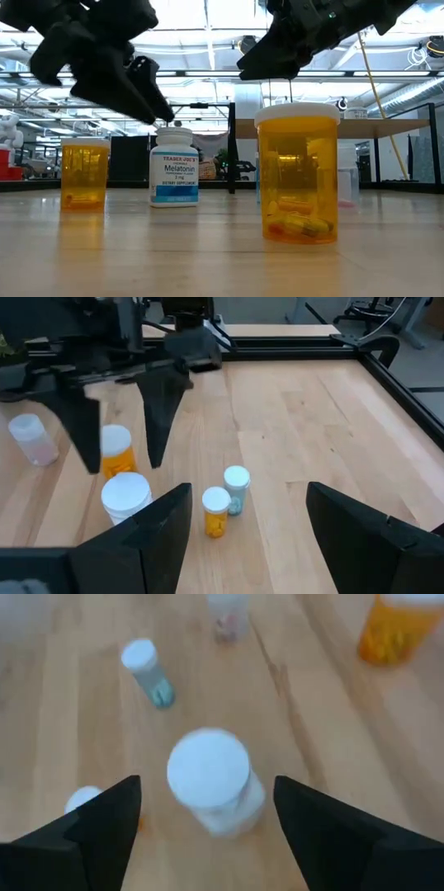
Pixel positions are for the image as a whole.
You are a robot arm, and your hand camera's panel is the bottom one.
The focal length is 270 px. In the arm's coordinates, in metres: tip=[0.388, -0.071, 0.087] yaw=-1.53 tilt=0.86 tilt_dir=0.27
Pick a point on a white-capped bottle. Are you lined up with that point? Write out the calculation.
White-capped bottle: at (215, 780)
Spot straight below the gripper: (211, 796)
Offset right in the image ≈ 0.001 m
Offset up in the image ≈ 0.008 m
Image right, in the arm's axes = (cos(yaw), sin(yaw)) = (cos(-1.53), sin(-1.53)) = (0.041, -0.999)
Image up, in the arm's axes = (-sin(yaw), cos(yaw)) = (0.999, 0.041)
Move = offset right × image right + offset up × image up = 0.001 × (0.041, -0.999) + 0.008 × (0.999, 0.041) = (0.008, -0.001) m
Goal = tip + move = (0.388, -0.071) + (0.008, -0.001) = (0.396, -0.072) m
Distance to move = √(0.008² + (-0.001)²) = 0.008 m
Lined up (within 0.02 m)? 0.008 < 0.02, so yes
